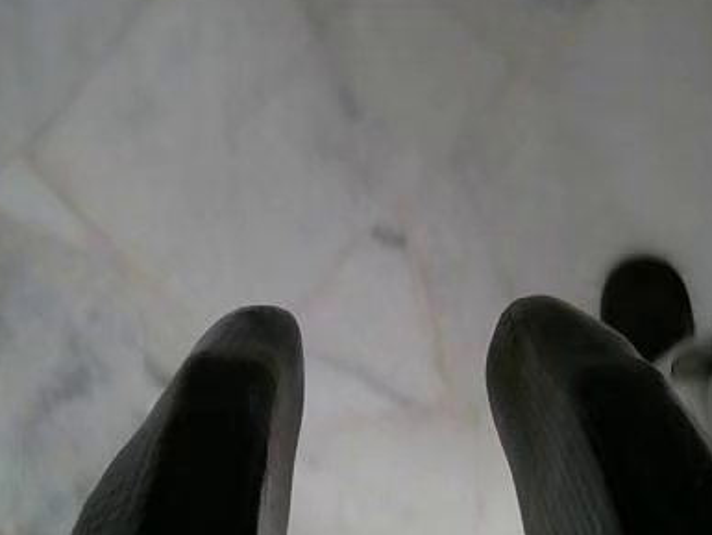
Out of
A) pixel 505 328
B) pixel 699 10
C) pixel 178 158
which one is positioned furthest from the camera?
pixel 178 158

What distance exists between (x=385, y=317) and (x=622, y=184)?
0.732 feet

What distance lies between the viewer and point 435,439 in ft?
2.137

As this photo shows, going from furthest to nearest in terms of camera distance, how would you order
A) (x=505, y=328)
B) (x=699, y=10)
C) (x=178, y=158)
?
(x=178, y=158)
(x=699, y=10)
(x=505, y=328)

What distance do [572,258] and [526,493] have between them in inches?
21.83

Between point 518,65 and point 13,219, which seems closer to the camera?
point 518,65

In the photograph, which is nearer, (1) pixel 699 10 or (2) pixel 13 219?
(1) pixel 699 10

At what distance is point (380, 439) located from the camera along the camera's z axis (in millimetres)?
662

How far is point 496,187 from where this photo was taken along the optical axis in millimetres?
627

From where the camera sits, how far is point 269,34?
0.659 m

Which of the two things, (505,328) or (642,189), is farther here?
(642,189)

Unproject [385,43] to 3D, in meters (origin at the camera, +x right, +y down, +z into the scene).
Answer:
(0.025, -0.189, 0.637)

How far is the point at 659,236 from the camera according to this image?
1.981ft

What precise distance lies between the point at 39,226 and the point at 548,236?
472 mm

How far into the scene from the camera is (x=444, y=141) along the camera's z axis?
2.078 feet

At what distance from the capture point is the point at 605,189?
60.9 centimetres

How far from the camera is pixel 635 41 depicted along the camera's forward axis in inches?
23.58

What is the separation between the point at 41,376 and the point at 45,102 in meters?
0.264

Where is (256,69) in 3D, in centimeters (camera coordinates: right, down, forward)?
(-8.8, -17.4, 66.4)

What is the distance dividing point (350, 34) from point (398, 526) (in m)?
0.431

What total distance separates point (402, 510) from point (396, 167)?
0.986 ft

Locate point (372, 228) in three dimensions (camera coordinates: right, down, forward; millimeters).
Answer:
(14, -34, 652)

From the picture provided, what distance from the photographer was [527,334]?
8.9 centimetres
